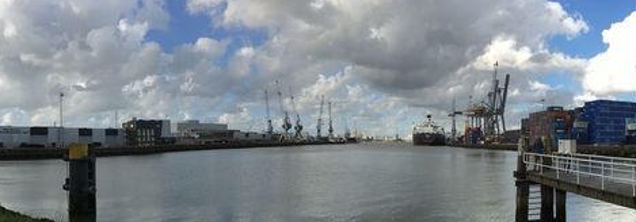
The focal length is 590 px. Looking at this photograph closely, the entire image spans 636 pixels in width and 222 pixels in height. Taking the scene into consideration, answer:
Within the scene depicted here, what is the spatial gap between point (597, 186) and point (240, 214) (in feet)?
60.4

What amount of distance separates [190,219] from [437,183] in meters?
32.7

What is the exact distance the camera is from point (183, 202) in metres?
40.1

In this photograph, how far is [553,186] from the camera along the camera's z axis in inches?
1100

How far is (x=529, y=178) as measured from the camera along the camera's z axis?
98.6 ft

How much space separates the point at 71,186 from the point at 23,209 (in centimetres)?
669

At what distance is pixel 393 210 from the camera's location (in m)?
37.2

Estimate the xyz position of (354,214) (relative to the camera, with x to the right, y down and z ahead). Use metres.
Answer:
(2.06, 6.07, 35.00)

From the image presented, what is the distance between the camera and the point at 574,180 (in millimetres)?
26585

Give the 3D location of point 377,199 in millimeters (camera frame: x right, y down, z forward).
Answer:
(4190, 6410, 43354)

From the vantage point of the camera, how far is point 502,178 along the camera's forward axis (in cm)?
6867

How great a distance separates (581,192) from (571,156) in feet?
21.5

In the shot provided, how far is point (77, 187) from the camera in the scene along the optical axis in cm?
3064

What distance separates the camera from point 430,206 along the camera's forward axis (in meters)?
39.6

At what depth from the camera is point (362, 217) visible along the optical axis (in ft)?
111

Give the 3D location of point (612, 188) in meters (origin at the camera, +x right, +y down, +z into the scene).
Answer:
(11.00, 2.97, 23.78)
